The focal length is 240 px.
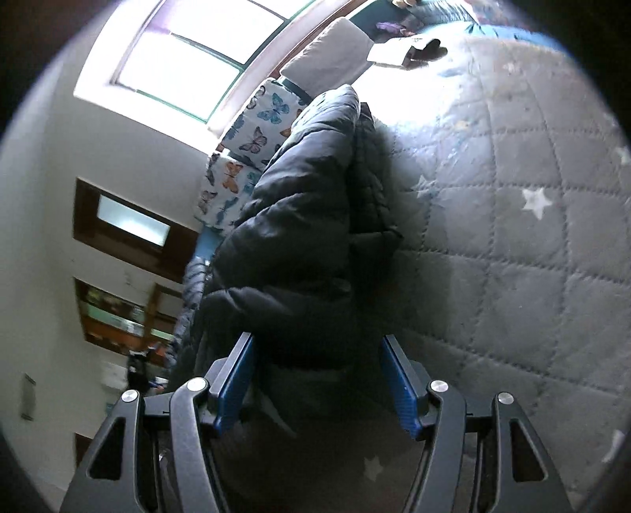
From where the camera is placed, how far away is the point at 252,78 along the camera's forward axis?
1603 mm

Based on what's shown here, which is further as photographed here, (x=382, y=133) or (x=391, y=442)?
(x=382, y=133)

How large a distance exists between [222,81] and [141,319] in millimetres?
2997

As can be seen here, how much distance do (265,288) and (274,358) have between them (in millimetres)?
36

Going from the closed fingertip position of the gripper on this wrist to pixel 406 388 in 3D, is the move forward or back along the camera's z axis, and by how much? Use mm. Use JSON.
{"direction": "back", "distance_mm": 56}

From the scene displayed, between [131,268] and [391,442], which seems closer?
[391,442]

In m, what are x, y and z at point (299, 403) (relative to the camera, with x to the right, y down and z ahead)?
(-0.008, 0.064, 0.106)

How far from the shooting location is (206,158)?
1594 millimetres

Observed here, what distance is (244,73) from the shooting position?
5.082 feet

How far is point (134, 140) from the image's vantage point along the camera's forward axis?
1.222 metres

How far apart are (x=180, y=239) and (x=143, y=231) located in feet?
1.555

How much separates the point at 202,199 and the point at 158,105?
1.178 m

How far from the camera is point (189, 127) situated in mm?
1671

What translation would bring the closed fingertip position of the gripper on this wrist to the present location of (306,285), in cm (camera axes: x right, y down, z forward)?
(-0.6, -3.0, -1.1)

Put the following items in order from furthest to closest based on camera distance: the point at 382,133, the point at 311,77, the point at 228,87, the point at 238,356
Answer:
1. the point at 228,87
2. the point at 311,77
3. the point at 382,133
4. the point at 238,356

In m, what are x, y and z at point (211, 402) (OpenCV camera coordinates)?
(-0.035, 0.044, 0.067)

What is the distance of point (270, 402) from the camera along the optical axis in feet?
0.360

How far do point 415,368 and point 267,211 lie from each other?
104mm

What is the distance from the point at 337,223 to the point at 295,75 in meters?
1.567

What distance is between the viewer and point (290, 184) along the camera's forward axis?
0.129 meters

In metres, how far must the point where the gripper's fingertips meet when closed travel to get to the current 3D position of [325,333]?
0.018

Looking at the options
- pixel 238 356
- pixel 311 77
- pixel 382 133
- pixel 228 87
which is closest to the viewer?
pixel 238 356

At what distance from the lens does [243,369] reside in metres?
0.092

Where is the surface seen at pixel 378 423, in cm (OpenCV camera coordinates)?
(3.6, 8.7, 11.7)

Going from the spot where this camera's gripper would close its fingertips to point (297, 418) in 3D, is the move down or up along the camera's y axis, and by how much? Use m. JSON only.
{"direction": "down", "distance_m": 0.036}

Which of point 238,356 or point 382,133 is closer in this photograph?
point 238,356

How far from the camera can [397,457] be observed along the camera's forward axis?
9.7 centimetres
